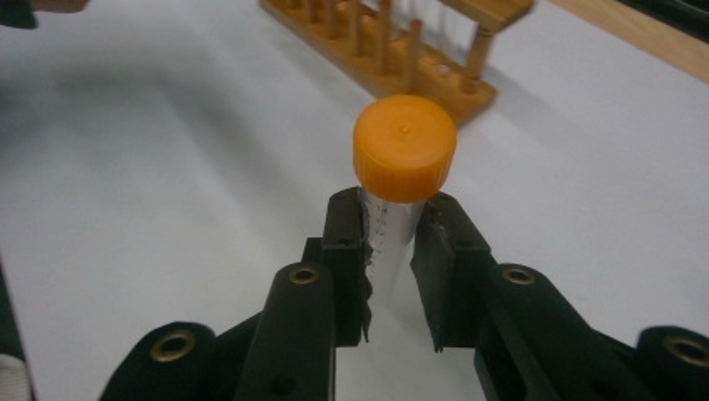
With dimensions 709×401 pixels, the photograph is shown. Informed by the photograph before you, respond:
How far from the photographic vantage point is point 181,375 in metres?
0.051

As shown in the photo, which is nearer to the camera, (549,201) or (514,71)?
(549,201)

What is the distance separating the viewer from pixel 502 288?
2.67 inches

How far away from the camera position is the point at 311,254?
0.291 feet

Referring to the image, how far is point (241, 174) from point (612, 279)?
24.3cm

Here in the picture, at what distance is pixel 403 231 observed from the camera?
84 millimetres

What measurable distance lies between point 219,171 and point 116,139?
0.293 ft

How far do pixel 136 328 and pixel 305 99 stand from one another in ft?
0.644

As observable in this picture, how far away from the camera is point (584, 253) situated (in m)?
0.222

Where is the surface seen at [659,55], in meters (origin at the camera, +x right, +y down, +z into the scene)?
(0.299, -0.141, 0.354)

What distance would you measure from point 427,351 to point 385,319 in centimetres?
2.7

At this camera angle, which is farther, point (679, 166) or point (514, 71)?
point (514, 71)

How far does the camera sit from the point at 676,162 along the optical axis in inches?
10.20

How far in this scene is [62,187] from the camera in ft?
0.815

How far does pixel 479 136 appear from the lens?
0.273 metres

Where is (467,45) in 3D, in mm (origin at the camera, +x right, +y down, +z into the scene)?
(103, -140, 330)

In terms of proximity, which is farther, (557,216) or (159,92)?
(159,92)
